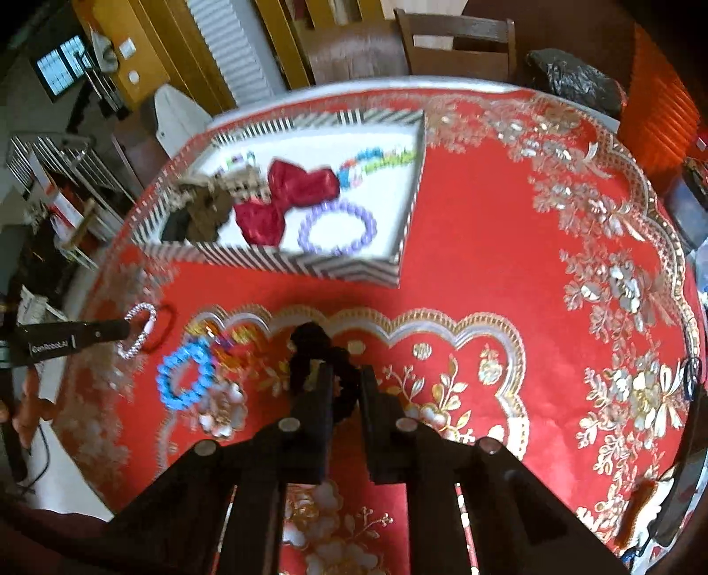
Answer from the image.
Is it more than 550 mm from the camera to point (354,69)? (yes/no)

yes

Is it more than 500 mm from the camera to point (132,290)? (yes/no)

no

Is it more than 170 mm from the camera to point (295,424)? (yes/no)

no

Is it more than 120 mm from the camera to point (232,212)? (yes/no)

yes

